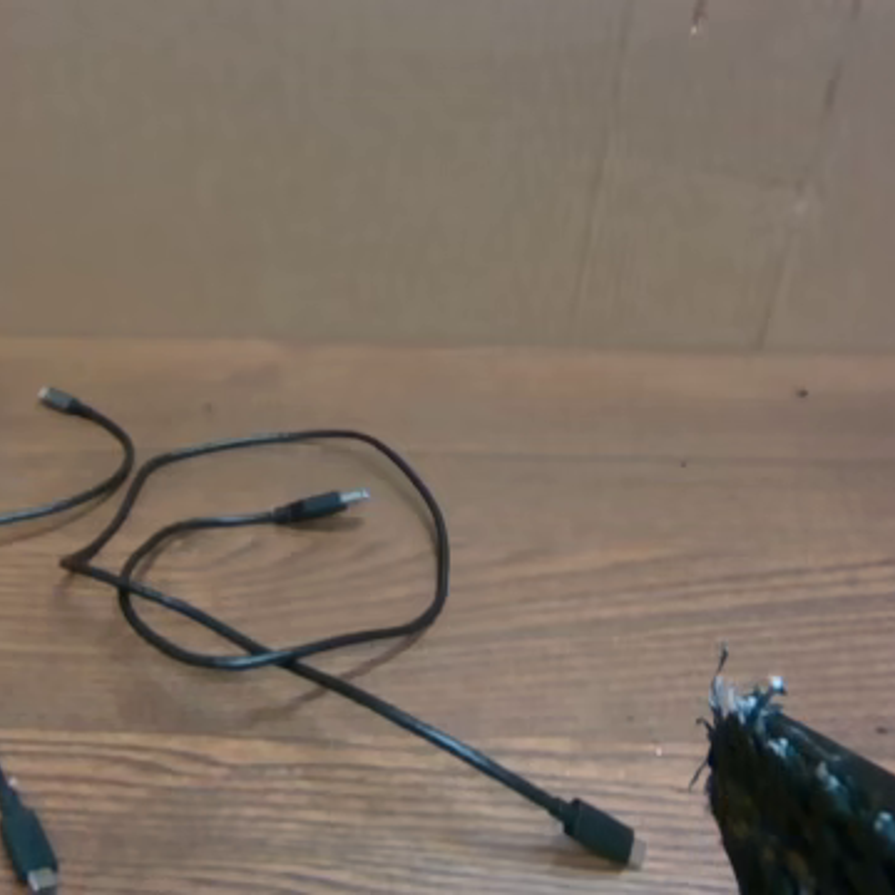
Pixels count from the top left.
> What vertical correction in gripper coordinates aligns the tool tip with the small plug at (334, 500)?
13.6 cm down.
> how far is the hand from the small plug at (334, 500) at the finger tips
32.2 cm.
